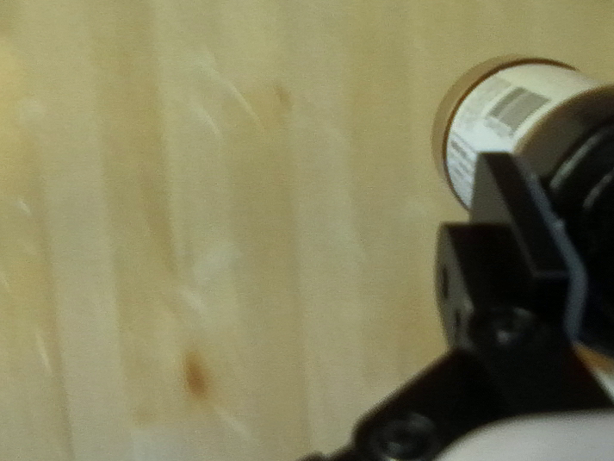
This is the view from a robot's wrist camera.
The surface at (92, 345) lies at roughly 422 mm from the camera.
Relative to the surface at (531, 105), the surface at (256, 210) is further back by 218 mm.
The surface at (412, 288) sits 429 mm from the camera.
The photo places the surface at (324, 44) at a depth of 402 mm.
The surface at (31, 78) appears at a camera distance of 396 mm.
